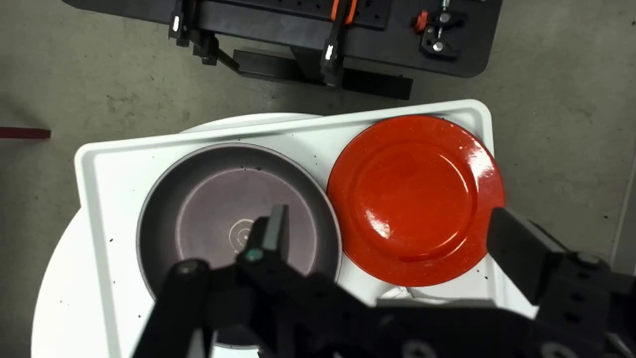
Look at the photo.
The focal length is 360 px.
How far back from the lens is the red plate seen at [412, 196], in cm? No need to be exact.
54 cm, roughly.
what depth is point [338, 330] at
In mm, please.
Estimated at 81 mm.
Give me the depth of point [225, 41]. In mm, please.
Depth: 1257 mm.
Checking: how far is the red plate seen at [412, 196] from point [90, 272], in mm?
approx 560 mm
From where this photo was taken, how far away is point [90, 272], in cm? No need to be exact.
Looks like 63 cm.
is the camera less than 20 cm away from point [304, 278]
Yes.
